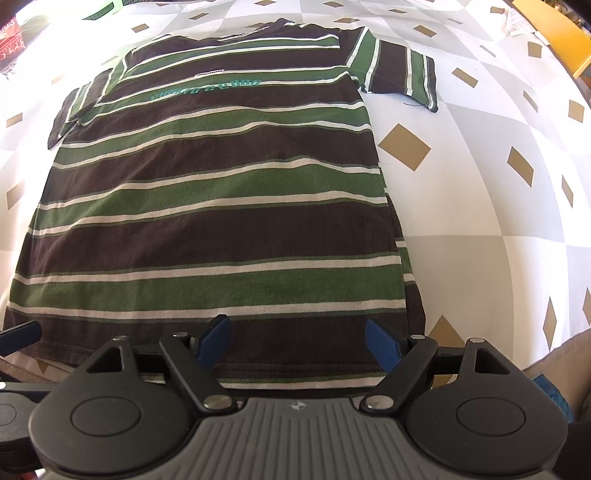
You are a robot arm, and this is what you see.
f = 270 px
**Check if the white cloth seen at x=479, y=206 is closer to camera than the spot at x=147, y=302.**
No

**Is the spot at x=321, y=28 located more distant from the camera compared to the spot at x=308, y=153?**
Yes

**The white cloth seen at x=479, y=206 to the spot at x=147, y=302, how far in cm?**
~29.4 cm

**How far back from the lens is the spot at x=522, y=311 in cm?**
~18.3 cm

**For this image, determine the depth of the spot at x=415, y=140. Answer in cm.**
~23.6 cm

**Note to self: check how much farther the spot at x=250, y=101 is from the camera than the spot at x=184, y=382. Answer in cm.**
~18.8 cm

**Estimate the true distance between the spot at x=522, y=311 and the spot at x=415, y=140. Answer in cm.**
~19.3 cm

